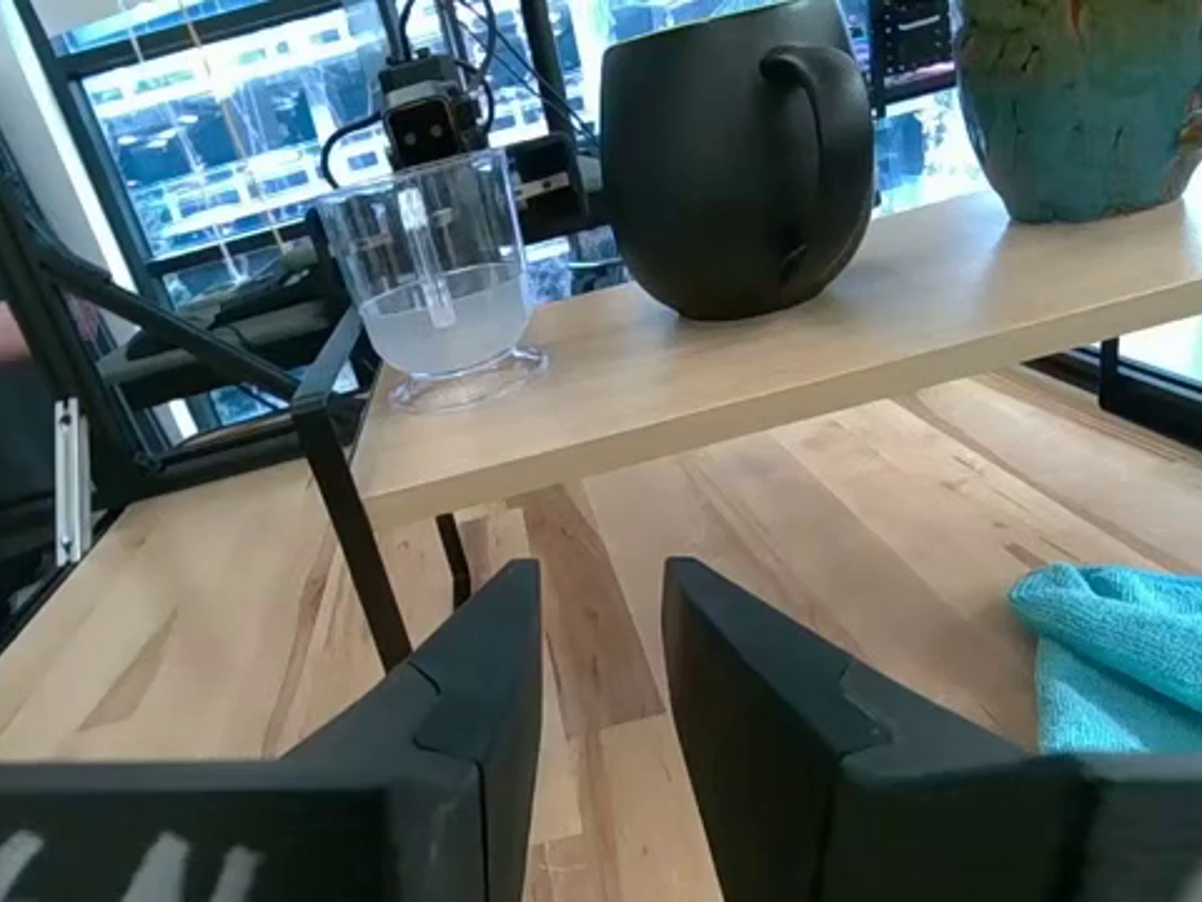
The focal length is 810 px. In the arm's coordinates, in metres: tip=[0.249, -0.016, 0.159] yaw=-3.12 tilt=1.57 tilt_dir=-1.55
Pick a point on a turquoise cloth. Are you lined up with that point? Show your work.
Turquoise cloth: at (1178, 655)
Where the gripper would land, going straight down: below the image
Gap right in the image: about 0.178 m
Gap up in the image: about 0.133 m
Image right, in the arm's axes = (cos(yaw), sin(yaw)) = (cos(-3.12), sin(-3.12)) = (-1.000, -0.022)
Image up, in the arm's axes = (-sin(yaw), cos(yaw)) = (0.022, -1.000)
Move = gap right * image right + gap up * image up = 0.178 * (-1.000, -0.022) + 0.133 * (0.022, -1.000) = (-0.175, -0.137) m
New position = tip + move = (0.249, -0.016) + (-0.175, -0.137) = (0.074, -0.153) m
Distance to move = sqrt((-0.175)^2 + (-0.137)^2) = 0.222 m
Lined up (within 0.02 m)? 0.222 >= 0.02, so no
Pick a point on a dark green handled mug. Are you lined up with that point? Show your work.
Dark green handled mug: at (1100, 78)
Where the gripper would land, going straight down: below the image
Gap right in the image: about 0.209 m
Gap up in the image: about 0.228 m
Image right, in the arm's axes = (cos(yaw), sin(yaw)) = (cos(-3.12), sin(-3.12)) = (-1.000, -0.022)
Image up, in the arm's axes = (-sin(yaw), cos(yaw)) = (0.022, -1.000)
Move = gap right * image right + gap up * image up = 0.209 * (-1.000, -0.022) + 0.228 * (0.022, -1.000) = (-0.204, -0.233) m
New position = tip + move = (0.249, -0.016) + (-0.204, -0.233) = (0.045, -0.249) m
Distance to move = sqrt((-0.204)^2 + (-0.233)^2) = 0.310 m
Lined up (within 0.02 m)? 0.310 >= 0.02, so no
